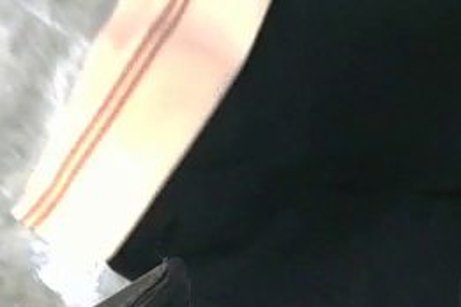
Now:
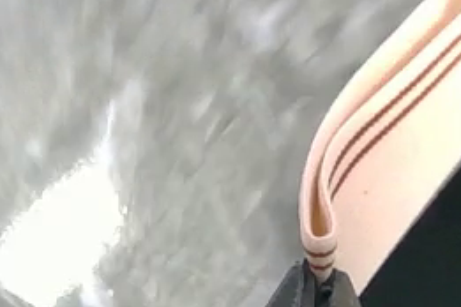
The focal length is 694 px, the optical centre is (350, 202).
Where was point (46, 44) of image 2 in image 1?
out of view
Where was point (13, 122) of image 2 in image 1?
out of view
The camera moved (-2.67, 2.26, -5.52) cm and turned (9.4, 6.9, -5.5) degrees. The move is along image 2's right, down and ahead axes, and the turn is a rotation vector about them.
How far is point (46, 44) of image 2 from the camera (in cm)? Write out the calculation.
Same point in image 1: out of view, so can't triangulate
Depth by eye ≈ 28.2 cm
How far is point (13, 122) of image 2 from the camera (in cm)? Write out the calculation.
Same point in image 1: out of view, so can't triangulate
Depth by eye ≈ 27.9 cm
